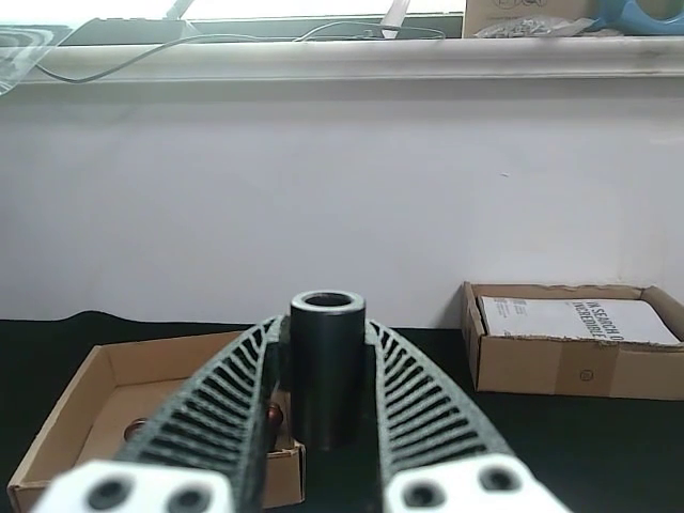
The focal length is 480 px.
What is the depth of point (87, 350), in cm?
46.4
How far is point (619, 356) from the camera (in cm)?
36.7
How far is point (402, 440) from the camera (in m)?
0.088
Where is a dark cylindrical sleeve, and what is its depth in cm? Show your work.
Position in the image: (326, 368)
Opposite edges: (328, 291), (328, 450)
Span in pixels = 450 − 291 = 159 px
Physical span ≈ 4.1 cm
Depth = focal length × physical span / span in pixels = 480 × 4.1 / 159 = 12.4 cm
